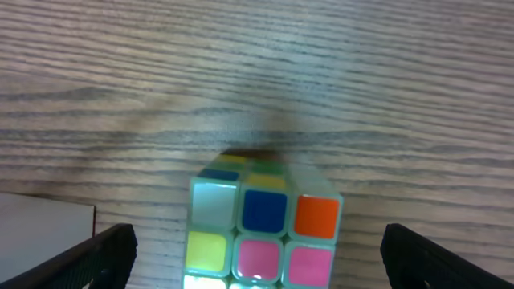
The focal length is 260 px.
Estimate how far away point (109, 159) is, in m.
0.15
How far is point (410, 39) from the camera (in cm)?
14.0
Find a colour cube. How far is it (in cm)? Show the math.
Pixel: (265, 213)
Edges: (188, 220), (338, 230)
Apparent size = √((338 − 188)² + (230 − 220)²) = 150 px
True size ≈ 5.5 cm
Distance from the camera = focal length × true size / apparent size = 260 × 5.5 / 150 = 9.5 cm
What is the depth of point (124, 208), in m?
0.16
